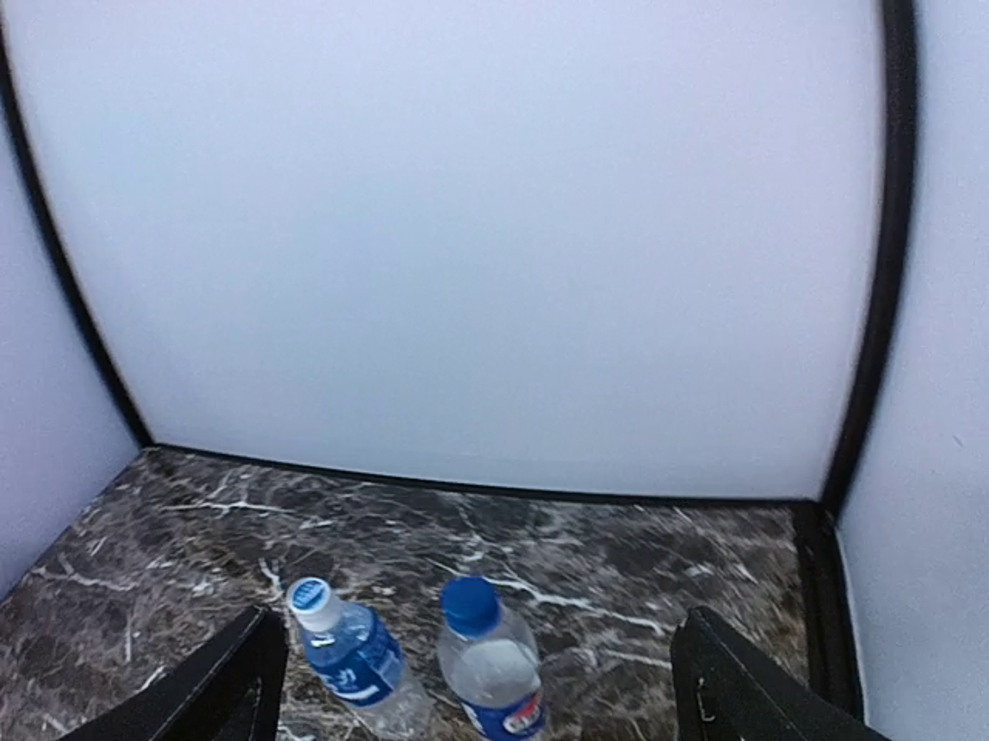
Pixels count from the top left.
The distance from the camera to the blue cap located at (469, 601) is 10.5 inches.
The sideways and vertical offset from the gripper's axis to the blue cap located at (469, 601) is 0.3 inches left and 5.5 inches down.
